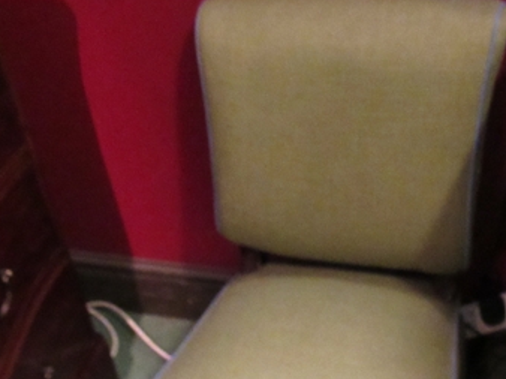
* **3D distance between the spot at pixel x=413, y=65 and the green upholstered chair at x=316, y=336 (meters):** 0.4
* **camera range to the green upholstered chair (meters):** 1.5
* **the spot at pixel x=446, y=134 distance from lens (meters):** 1.4
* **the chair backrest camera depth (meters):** 1.4
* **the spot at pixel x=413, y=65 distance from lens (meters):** 1.4
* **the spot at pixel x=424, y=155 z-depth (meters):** 1.4
